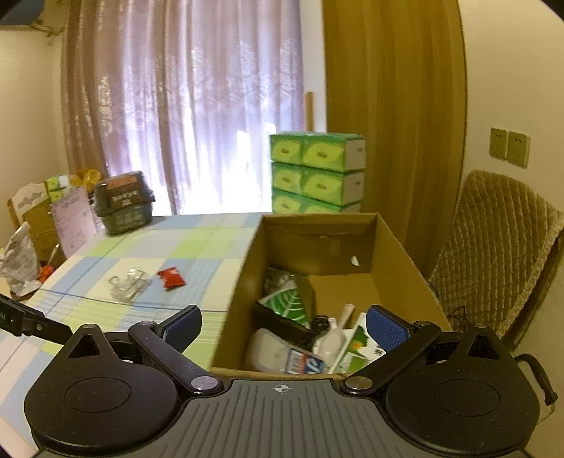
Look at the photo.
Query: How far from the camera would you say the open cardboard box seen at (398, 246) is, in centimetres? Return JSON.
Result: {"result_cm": 34}
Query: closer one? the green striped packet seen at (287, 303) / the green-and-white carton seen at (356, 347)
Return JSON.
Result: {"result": "green-and-white carton"}
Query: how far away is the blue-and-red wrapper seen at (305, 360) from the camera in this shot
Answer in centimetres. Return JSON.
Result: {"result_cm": 27}
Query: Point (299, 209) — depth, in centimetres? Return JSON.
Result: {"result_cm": 71}
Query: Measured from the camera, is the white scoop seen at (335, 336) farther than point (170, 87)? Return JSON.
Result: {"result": false}
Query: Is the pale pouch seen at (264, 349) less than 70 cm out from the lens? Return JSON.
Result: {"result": true}
